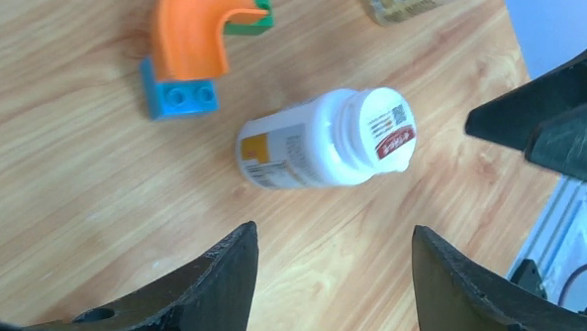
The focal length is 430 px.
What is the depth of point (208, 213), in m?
0.252
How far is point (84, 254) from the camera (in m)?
0.209
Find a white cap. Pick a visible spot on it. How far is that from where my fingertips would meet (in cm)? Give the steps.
Where the fingertips would meet: at (335, 234), depth ≈ 14.9 cm
White cap: at (382, 135), depth ≈ 19.9 cm
Ahead = object depth - fingertip depth = 19.9 - 14.9 = 5.0 cm
Right of the fingertips ≈ 2.1 cm
Down from the fingertips ≈ -4.0 cm
Straight-line distance = √(ahead² + right² + down²) = √(5.0² + 2.1² + (-4.0)²) = 6.7 cm
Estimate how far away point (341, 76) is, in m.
0.326
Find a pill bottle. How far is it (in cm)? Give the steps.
Location: (339, 140)
Edge pixels: (322, 95), (329, 186)
Apparent span = √((329 - 322)² + (186 - 95)²) = 91 px
True span ≈ 4.5 cm
Depth = focal length · true span / apparent span = 430 · 4.5 / 91 = 21.3 cm
